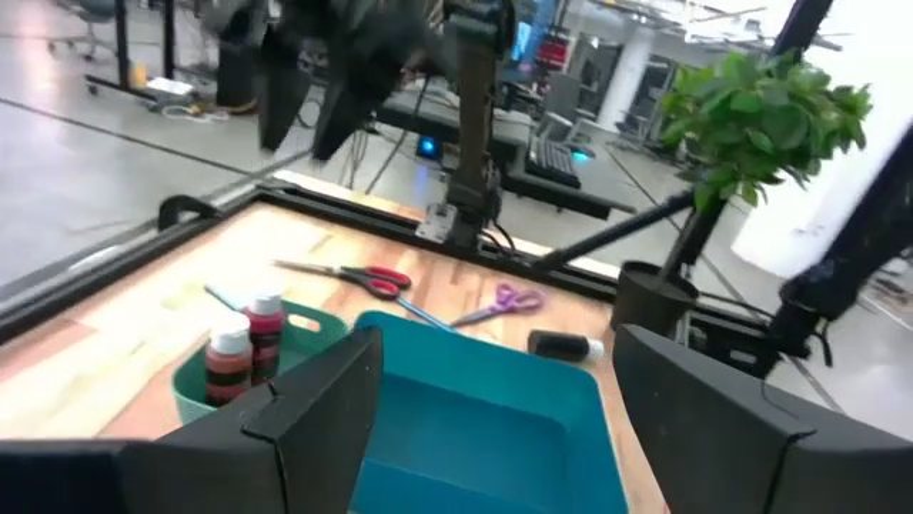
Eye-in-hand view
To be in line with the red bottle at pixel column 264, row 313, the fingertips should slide 7.2 in left.
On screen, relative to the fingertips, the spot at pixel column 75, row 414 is lower.
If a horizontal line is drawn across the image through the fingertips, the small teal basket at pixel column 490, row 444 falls below it.
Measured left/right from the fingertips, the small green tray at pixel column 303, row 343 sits 6.9 in left.
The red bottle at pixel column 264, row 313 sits 15.9 in from the camera.
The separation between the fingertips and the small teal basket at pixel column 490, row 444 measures 14.8 in.
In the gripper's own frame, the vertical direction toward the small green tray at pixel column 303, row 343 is down.
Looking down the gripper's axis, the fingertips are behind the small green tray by 12.7 in.
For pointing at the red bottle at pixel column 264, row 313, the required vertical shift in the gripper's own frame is down.
